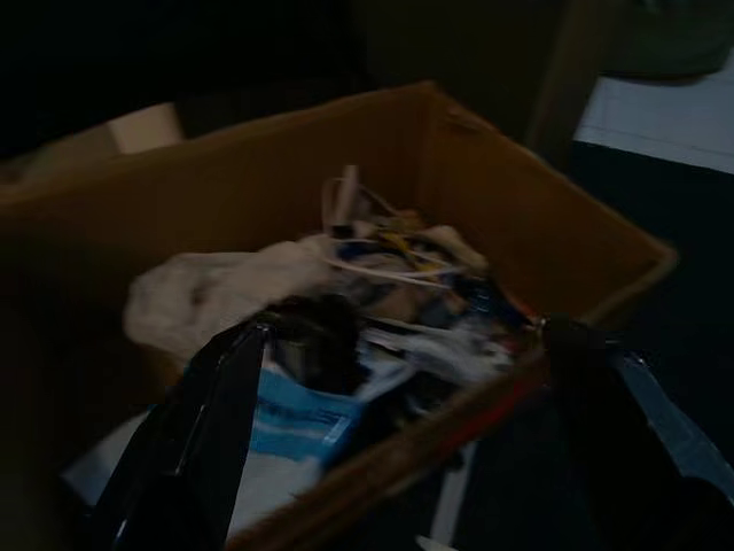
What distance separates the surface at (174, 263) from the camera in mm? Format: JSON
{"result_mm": 450}
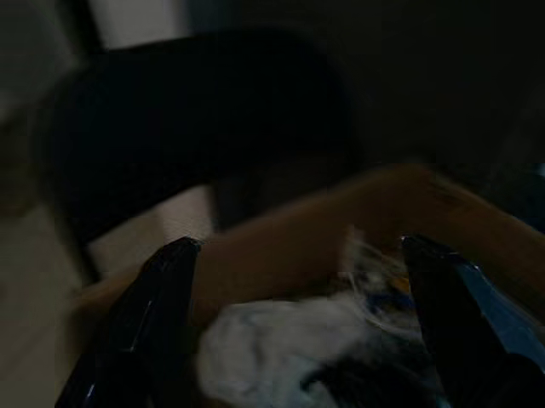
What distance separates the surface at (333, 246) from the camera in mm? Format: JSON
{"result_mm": 473}
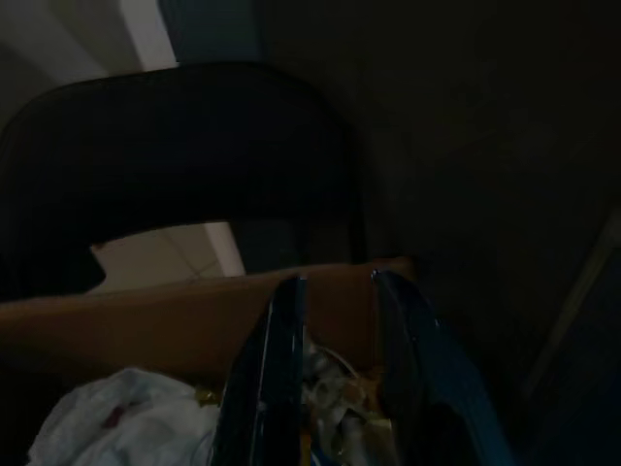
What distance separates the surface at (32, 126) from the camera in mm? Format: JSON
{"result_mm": 445}
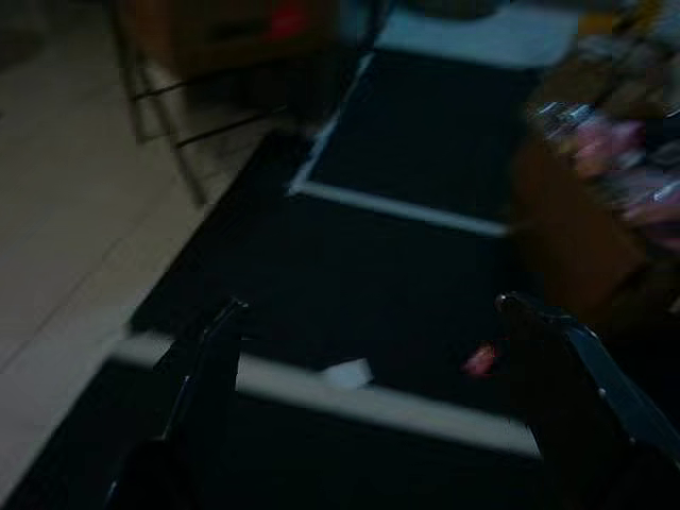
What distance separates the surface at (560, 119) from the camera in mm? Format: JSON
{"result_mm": 991}
